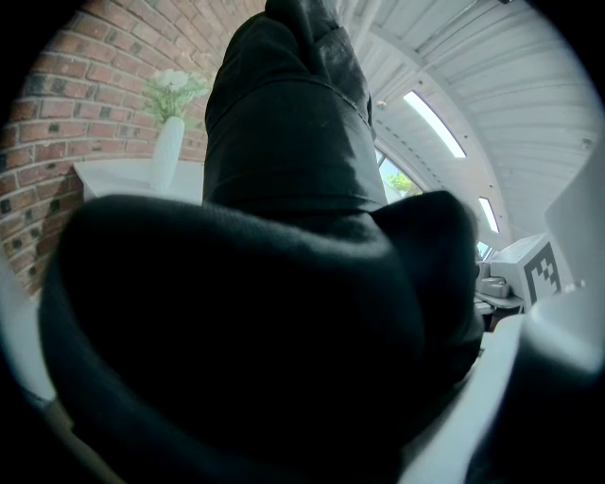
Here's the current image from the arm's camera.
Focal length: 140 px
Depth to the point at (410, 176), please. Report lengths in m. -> About 3.02m.
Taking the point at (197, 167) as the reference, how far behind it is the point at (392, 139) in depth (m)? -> 1.86m.
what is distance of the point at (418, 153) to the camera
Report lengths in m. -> Its depth is about 2.50m.
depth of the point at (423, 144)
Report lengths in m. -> Looks like 2.16m.
